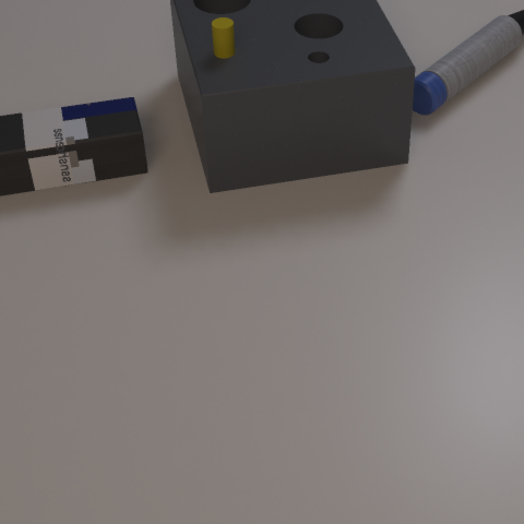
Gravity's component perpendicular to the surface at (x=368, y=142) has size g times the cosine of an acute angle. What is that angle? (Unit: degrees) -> 90 degrees
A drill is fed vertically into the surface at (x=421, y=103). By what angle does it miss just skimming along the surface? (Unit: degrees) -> 0 degrees
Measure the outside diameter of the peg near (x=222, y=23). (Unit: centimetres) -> 0.8 cm
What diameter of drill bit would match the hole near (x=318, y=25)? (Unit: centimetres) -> 1.9 cm
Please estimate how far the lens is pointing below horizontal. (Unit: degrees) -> 43 degrees
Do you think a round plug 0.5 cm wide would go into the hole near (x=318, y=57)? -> yes
